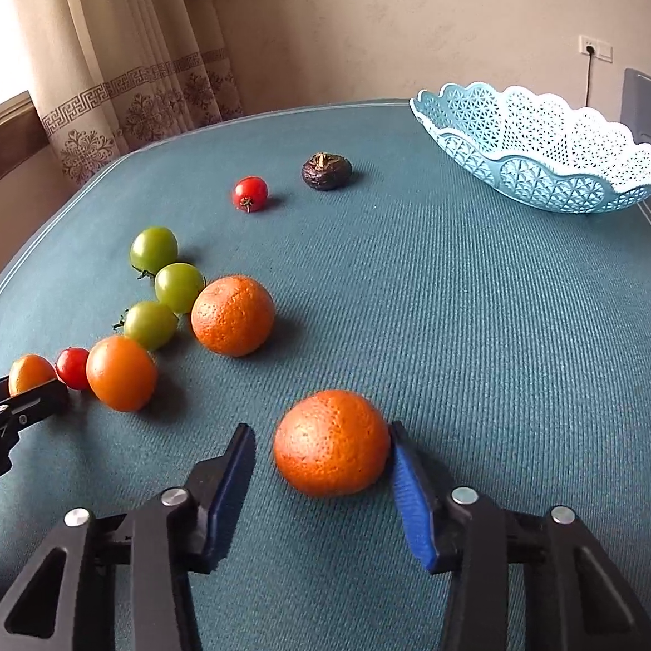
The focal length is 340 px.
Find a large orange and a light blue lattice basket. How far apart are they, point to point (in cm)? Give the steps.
Large orange: pixel (333, 442), depth ≈ 9.9 cm
Light blue lattice basket: pixel (550, 155), depth ≈ 23.9 cm
Gap across the image ≈ 30.6 cm
Depth gap = 23.9 - 9.9 = 14.0 cm
Distance = sqrt(gap across the image^2 + depth gap^2) = sqrt(30.6^2 + 14.0^2) = 33.7 cm
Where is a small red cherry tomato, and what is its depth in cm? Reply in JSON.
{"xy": [250, 193], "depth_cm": 23.9}
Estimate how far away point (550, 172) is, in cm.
13.6
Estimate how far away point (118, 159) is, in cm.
48.2
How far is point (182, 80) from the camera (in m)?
0.812
